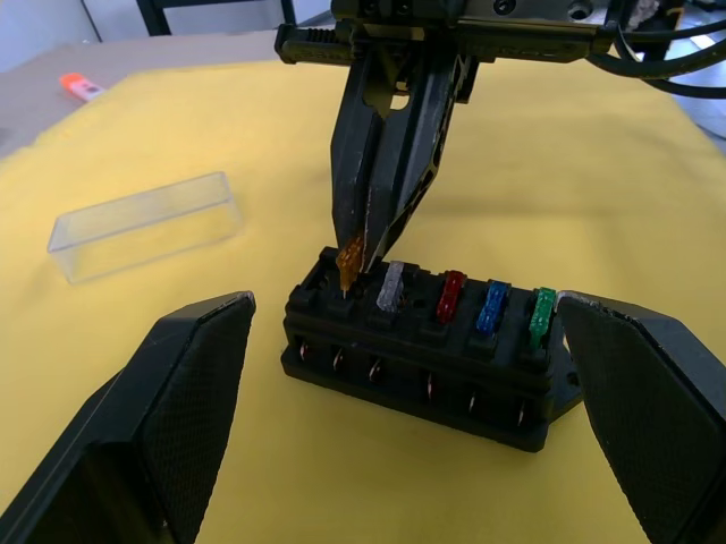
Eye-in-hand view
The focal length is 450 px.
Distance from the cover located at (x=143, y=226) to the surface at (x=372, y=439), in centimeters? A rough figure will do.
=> 18
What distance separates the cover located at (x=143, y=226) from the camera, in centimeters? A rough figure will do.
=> 25
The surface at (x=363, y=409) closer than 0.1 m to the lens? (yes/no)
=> No.
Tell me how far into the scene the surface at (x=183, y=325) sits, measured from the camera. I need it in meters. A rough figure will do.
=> 0.08
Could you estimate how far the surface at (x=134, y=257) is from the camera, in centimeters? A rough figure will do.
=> 24
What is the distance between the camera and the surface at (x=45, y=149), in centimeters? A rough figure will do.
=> 37
